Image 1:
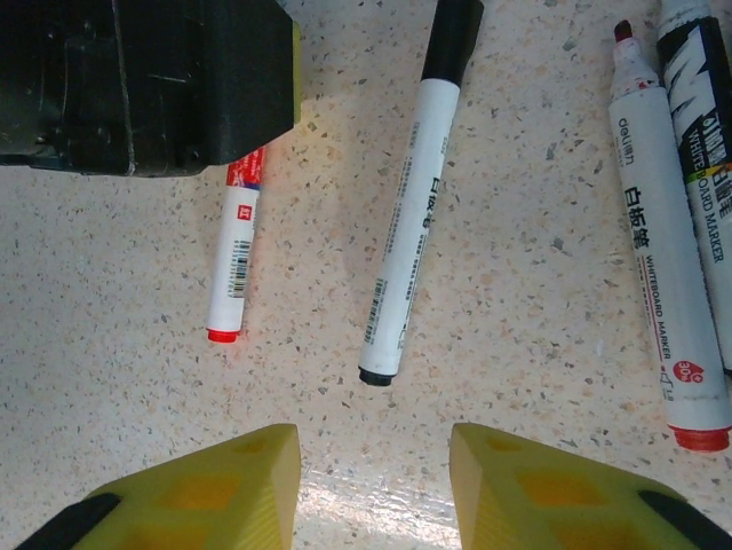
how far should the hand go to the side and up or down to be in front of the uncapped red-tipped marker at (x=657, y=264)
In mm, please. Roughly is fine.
Approximately 83mm to the right and 19mm up.

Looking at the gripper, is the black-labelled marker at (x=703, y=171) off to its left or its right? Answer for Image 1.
Right for the black-labelled marker at (x=703, y=171).

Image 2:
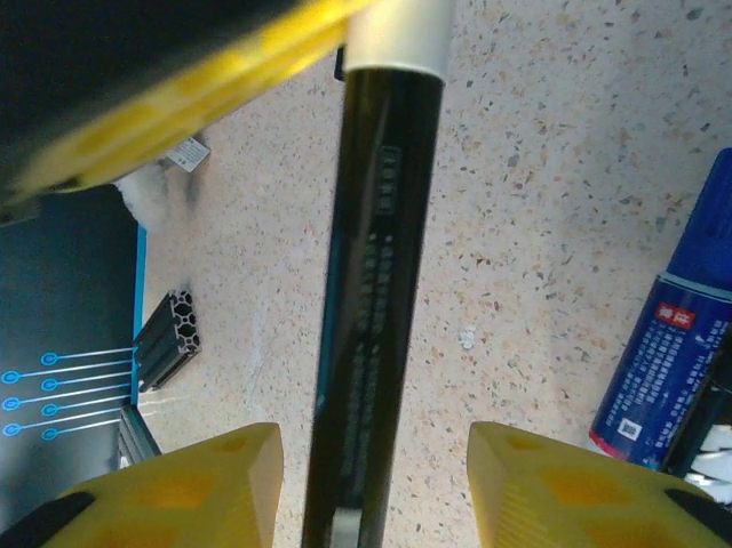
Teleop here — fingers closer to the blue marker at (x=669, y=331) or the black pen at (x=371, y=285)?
The black pen, it's closer.

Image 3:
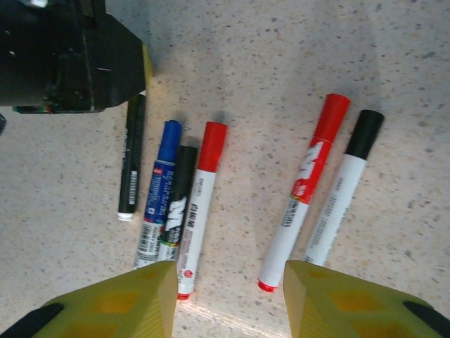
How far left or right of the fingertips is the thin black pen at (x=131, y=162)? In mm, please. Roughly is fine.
It's 85mm to the left.

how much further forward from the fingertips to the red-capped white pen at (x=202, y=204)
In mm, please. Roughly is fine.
Something like 113mm.

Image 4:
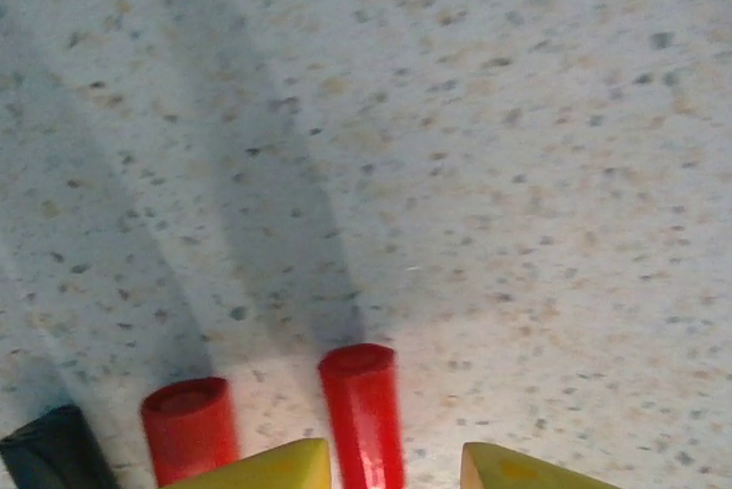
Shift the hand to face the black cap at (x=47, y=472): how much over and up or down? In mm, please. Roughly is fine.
Move 66mm to the left and 4mm down to align with the black cap at (x=47, y=472).

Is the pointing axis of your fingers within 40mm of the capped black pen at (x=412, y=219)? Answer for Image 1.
Yes.

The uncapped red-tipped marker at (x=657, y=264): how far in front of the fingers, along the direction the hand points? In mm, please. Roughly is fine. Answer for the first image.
Around 51mm to go.

